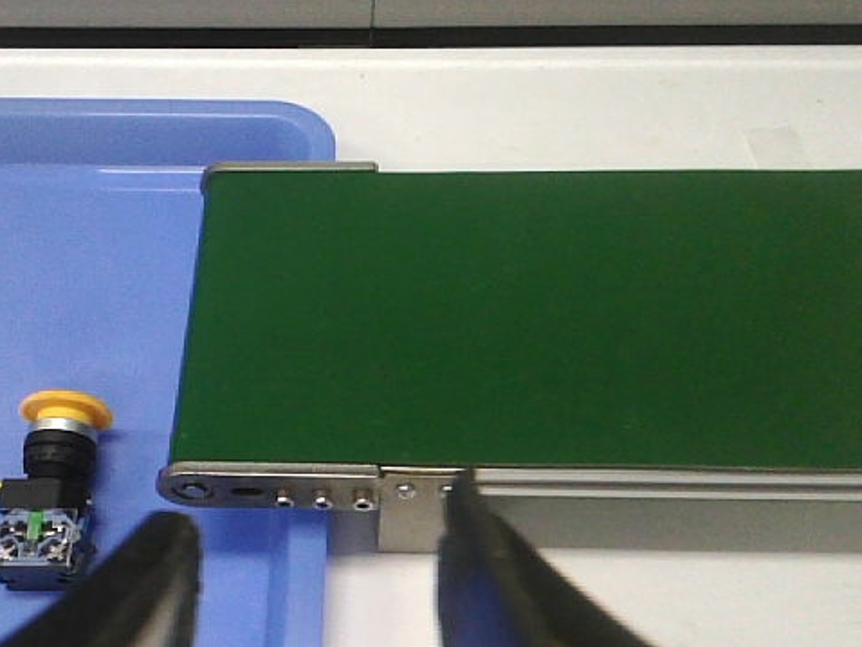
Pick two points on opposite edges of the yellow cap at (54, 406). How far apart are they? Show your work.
True size ≈ 3.6 cm
Endpoints: (22, 402), (110, 413)
Size in the image = √((110 - 22)² + (413 - 402)²) = 89 px
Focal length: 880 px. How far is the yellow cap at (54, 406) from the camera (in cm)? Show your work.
Depth = focal length × true size / size in the image = 880 × 3.6 / 89 = 35.6 cm
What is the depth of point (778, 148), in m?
0.493
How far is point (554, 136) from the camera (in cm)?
50.4
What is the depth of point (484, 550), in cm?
10.1
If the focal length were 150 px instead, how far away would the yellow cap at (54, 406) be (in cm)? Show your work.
Depth = focal length × true size / size in the image = 150 × 3.6 / 89 = 6.1 cm
